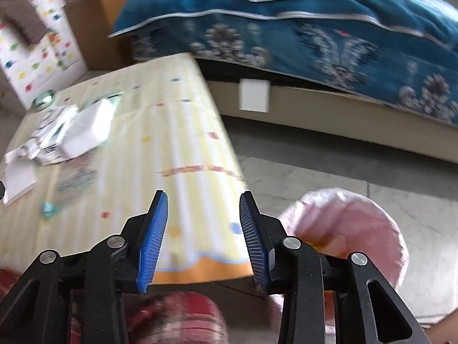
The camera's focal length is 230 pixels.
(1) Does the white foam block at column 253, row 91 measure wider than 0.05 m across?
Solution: yep
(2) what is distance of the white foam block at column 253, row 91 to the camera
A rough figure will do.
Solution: around 65 cm
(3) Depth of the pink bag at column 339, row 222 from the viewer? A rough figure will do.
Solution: around 41 cm
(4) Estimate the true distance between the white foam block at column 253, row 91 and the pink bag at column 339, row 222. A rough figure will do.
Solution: around 42 cm
